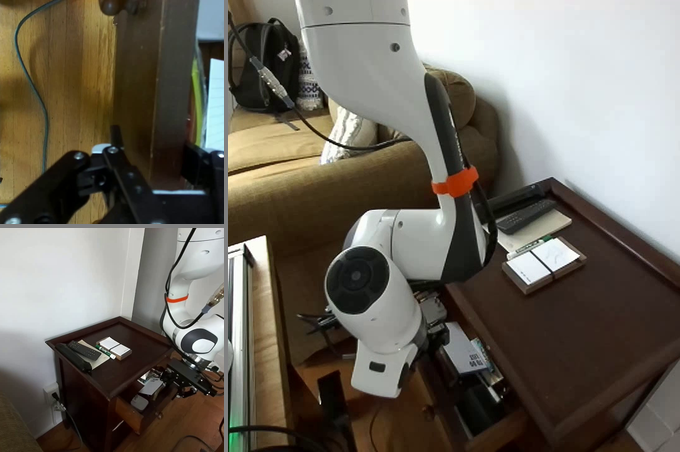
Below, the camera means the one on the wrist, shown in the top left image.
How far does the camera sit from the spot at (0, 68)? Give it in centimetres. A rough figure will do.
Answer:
The depth is 67 cm.
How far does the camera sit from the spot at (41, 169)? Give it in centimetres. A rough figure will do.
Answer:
The depth is 76 cm.
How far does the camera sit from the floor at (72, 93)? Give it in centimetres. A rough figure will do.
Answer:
The depth is 74 cm.
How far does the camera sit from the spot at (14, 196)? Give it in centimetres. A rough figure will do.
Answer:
The depth is 75 cm.
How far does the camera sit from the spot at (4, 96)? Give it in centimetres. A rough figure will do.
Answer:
The depth is 69 cm.
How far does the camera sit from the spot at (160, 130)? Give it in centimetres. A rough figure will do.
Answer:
The depth is 11 cm.
